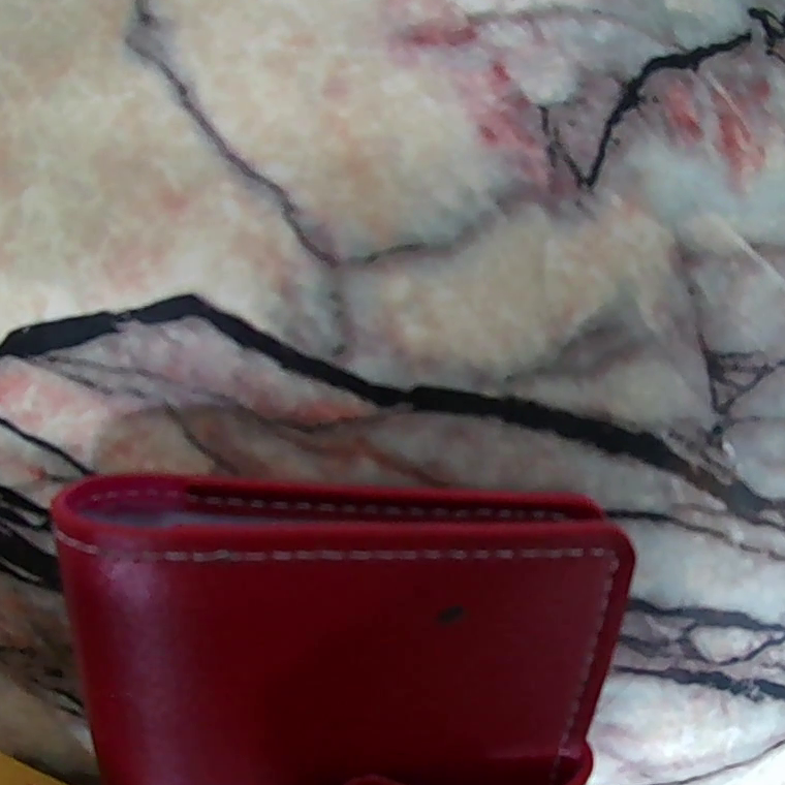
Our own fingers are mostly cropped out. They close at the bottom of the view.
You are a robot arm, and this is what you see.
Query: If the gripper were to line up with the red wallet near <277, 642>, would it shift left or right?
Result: Left.
